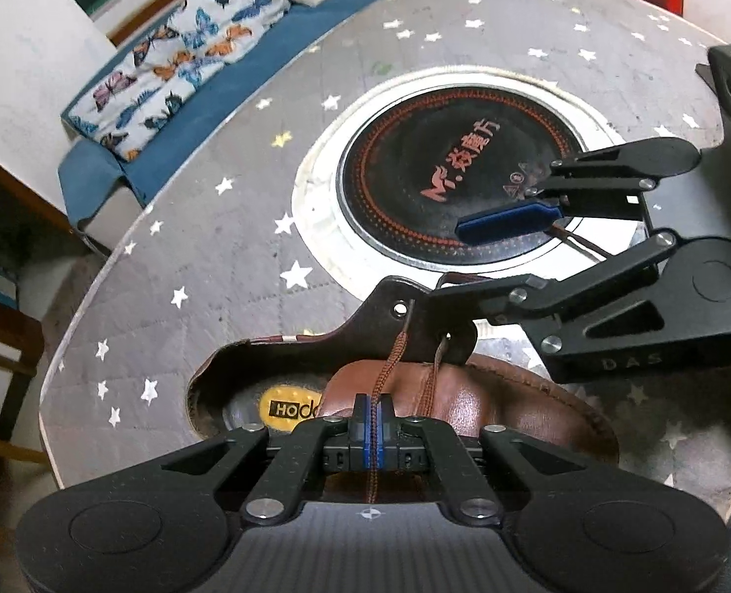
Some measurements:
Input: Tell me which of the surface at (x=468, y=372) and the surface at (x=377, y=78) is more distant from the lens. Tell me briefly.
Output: It's the surface at (x=377, y=78).
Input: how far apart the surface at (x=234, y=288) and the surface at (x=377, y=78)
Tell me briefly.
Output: Roughly 30.0 centimetres.
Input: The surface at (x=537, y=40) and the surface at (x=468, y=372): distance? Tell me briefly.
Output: 45.0 centimetres
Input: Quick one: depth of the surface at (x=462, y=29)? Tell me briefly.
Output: The depth is 39.8 centimetres.
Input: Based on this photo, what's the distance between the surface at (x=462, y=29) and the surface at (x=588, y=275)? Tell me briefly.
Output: Just about 46.7 centimetres.
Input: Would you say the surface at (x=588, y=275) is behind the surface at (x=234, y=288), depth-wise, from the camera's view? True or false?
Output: False.
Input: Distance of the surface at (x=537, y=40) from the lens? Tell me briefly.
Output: The depth is 35.2 centimetres.
